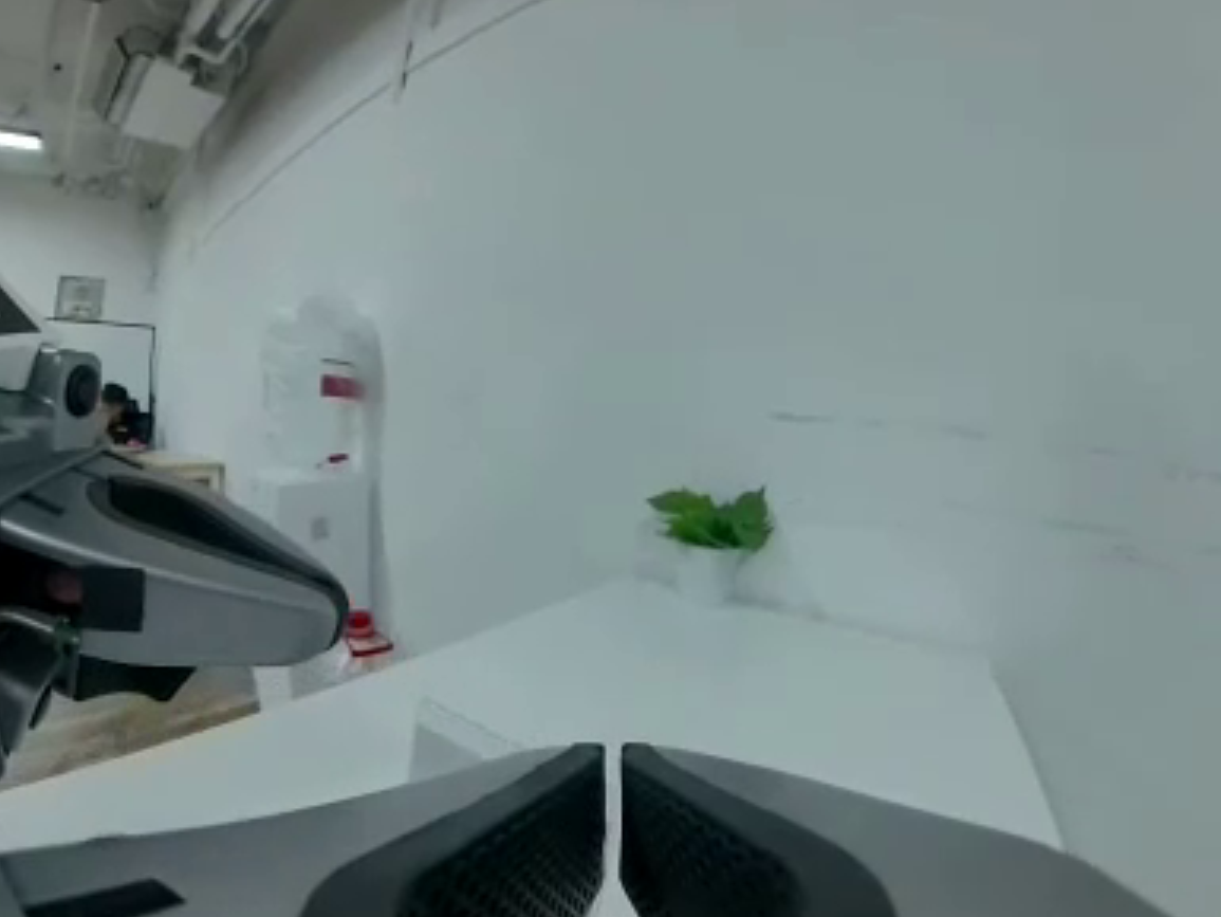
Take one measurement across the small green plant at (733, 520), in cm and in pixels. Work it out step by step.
Actual size ≈ 16.5 cm
Opposite edges: (664, 520), (772, 520)
Apparent size = 772 - 664 = 108 px
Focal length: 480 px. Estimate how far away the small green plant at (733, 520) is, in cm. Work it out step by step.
Distance from the camera = focal length × actual size / apparent size = 480 × 16.5 / 108 = 73.3 cm
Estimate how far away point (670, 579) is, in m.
0.824
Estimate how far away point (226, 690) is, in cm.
136.1
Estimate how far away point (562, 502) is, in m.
0.930
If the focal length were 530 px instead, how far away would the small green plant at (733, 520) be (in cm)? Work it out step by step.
Distance from the camera = focal length × actual size / apparent size = 530 × 16.5 / 108 = 81.0 cm
